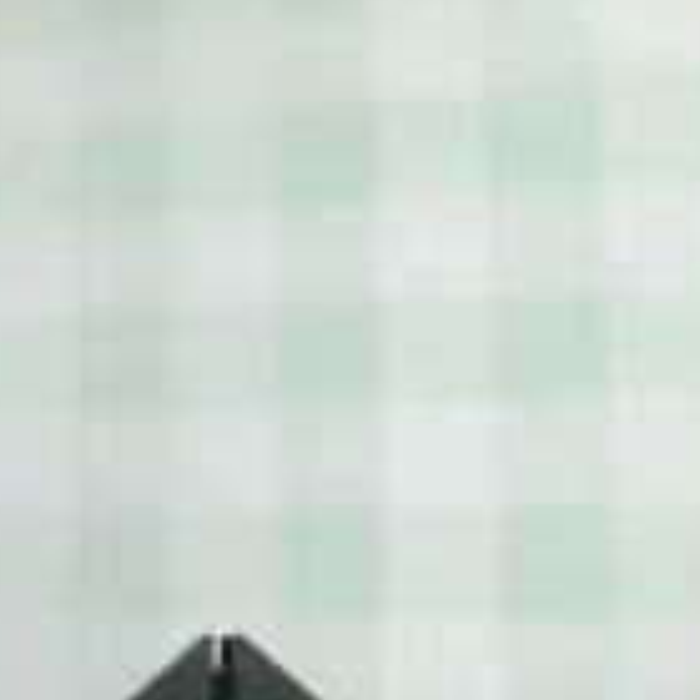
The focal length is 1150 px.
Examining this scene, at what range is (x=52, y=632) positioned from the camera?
17.21 inches

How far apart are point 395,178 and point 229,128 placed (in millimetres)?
70

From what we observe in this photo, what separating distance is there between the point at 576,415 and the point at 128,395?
0.17 m

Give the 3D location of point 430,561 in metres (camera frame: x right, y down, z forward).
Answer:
(0.029, 0.077, 0.424)

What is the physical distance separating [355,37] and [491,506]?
189 mm

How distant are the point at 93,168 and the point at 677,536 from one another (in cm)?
26.4

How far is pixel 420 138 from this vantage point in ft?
1.49

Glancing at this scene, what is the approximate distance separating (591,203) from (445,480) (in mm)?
113

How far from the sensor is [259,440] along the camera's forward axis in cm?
44.0

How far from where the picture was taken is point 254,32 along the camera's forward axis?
1.545 ft

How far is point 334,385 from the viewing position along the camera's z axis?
440mm

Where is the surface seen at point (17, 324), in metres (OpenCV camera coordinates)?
(-0.134, -0.011, 0.459)

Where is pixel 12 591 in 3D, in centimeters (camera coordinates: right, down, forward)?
(-13.3, 9.6, 44.2)

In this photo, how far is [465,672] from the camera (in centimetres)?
41.5

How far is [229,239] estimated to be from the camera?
456mm

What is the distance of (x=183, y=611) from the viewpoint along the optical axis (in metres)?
0.43

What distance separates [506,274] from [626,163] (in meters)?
0.06

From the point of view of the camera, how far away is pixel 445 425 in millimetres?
433
